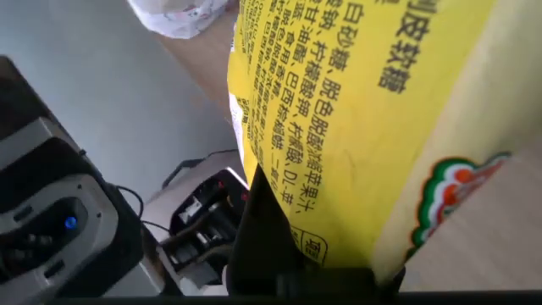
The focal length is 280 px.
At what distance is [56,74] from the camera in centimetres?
160.8

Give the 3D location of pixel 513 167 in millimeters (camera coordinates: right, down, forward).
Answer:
(334, 22, 378)

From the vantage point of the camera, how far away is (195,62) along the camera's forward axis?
535 millimetres

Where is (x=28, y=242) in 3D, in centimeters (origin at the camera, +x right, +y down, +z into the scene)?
(-32.7, 12.4, 37.5)

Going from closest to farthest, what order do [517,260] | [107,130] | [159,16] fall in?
1. [517,260]
2. [159,16]
3. [107,130]

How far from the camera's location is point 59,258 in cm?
37.3

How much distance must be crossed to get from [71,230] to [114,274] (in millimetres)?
106

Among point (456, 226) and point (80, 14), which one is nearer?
point (456, 226)

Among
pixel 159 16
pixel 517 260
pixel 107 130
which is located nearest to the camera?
pixel 517 260

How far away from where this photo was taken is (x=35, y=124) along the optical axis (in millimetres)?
447

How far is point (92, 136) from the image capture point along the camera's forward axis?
4.712 feet

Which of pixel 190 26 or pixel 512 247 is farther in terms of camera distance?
pixel 190 26

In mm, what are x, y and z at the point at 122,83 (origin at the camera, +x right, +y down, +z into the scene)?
(-795, -366, 1499)

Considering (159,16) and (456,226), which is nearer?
(456,226)

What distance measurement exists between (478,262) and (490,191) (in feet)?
0.314

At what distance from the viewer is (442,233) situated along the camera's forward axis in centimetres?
37.7

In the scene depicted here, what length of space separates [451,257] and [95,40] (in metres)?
1.953

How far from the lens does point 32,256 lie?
14.73 inches

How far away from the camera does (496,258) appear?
0.358 meters

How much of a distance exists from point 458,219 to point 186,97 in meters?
1.262

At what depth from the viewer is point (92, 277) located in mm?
361

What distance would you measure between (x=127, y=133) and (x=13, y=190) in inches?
41.22
